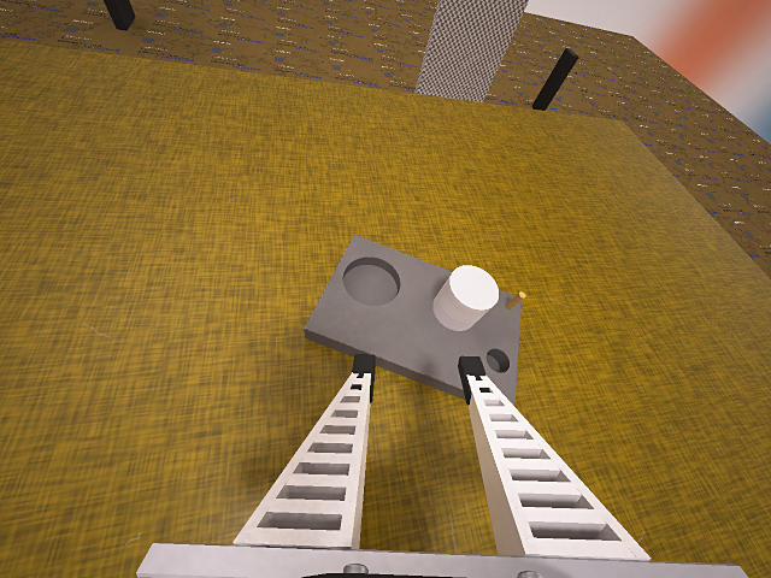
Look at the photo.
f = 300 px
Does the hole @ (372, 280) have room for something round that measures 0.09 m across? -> No.
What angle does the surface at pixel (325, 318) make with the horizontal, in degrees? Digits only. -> 0
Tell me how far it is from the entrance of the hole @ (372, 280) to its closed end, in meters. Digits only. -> 0.01
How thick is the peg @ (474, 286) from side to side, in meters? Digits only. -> 0.03
